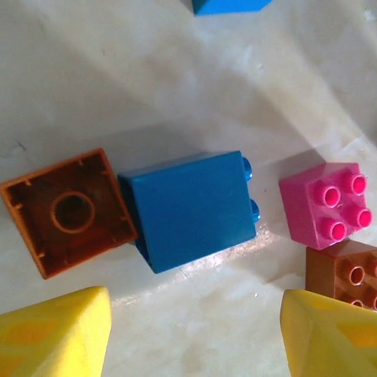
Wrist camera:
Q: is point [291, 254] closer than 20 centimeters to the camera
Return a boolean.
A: true
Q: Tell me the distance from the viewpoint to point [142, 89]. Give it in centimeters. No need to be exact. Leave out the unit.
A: 12
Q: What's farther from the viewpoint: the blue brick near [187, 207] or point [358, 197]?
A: point [358, 197]
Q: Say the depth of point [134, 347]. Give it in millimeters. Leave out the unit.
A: 130
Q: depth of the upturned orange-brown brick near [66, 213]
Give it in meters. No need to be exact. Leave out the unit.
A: 0.10
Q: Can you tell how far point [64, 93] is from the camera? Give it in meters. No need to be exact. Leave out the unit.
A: 0.11
